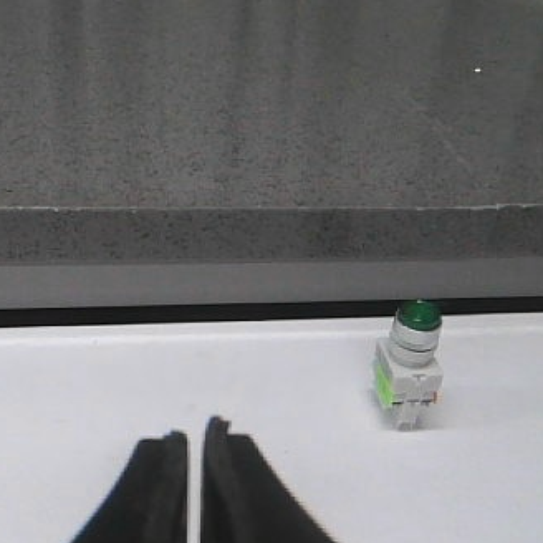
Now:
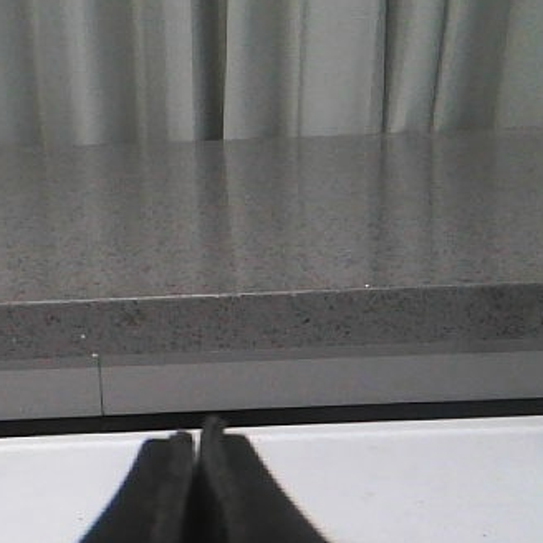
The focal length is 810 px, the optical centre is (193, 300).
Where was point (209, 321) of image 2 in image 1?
[46, 233]
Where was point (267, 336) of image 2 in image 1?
[105, 248]
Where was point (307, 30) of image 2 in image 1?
out of view
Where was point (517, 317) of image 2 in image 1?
[342, 238]
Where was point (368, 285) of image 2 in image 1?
[208, 203]
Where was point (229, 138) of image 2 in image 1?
out of view
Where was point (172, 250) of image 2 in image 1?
[12, 134]
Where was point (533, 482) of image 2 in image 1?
[336, 395]
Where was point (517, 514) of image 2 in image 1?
[317, 429]
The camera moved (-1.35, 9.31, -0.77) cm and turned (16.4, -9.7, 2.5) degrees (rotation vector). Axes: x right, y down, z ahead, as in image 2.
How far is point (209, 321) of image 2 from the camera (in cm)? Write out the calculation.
In image 1: (46, 233)
Lens distortion: small
With the camera's turn undone = (46, 233) rotated by (-16.4, 9.7, -2.5) degrees = (187, 471)
Disparity in y = 471 - 321 = 150 px
Pixels from centre = 471 - 300 = 171 px
Depth = (focal length * move down - pixels from centre * move ahead) / disparity = (810 * 9.31 - 171 * (-0.77)) / 150 = (7541.1 - (-131.67)) / 150 = 7672.77 / 150 = 51.2 cm
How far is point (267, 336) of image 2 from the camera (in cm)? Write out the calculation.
In image 1: (105, 248)
Lens distortion: small
With the camera's turn undone = (105, 248) rotated by (-16.4, 9.7, -2.5) degrees = (246, 484)
Disparity in y = 484 - 336 = 148 px
Pixels from centre = 484 - 300 = 184 px
Depth = (focal length * move down - pixels from centre * move ahead) / disparity = (810 * 9.31 - 184 * (-0.77)) / 148 = (7541.1 - (-141.68)) / 148 = 7682.78 / 148 = 51.9 cm
